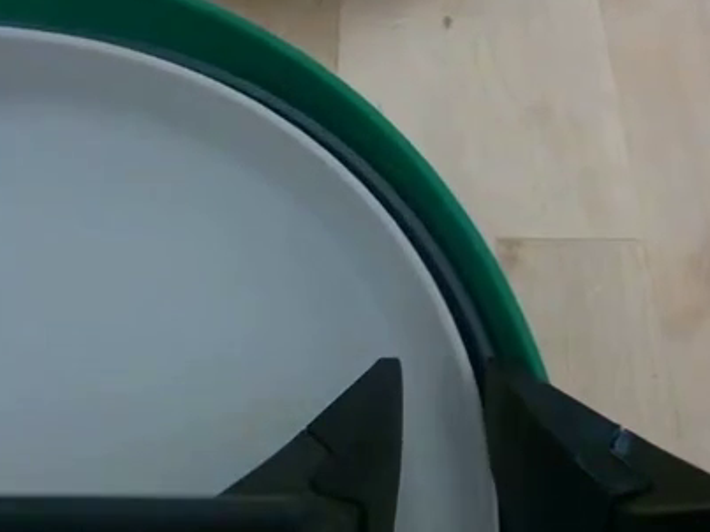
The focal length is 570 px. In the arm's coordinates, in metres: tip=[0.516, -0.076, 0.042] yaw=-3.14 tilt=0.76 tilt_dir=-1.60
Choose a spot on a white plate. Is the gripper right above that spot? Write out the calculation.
White plate: pixel (122, 279)
Going straight down, the gripper lands at: (440, 382)
Error right in the image ~ -0.071 m
Error up in the image ~ 0.026 m
Image right, in the arm's axes = (cos(yaw), sin(yaw)) = (cos(-3.14), sin(-3.14)) = (-1.000, -0.002)
Image up, in the arm's axes = (-sin(yaw), cos(yaw)) = (0.002, -1.000)
Move = error right * image right + error up * image up = -0.071 * (-1.000, -0.002) + 0.026 * (0.002, -1.000) = (0.071, -0.026) m
Target = tip + move = (0.516, -0.076) + (0.071, -0.026) = (0.587, -0.102) m
Length of the move = sqrt(0.071**2 + (-0.026)**2) = 0.076 m
Lined up (within 0.02 m)? 0.076 >= 0.02, so no
